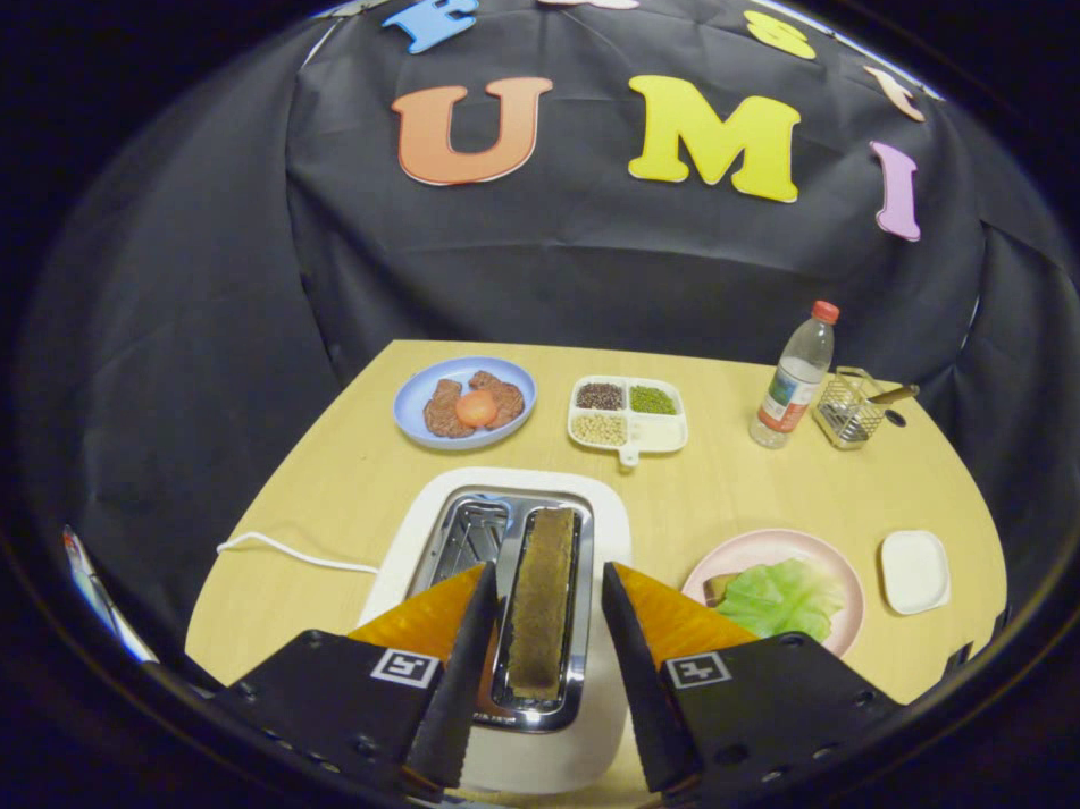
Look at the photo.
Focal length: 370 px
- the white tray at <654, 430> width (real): 0.159 metres
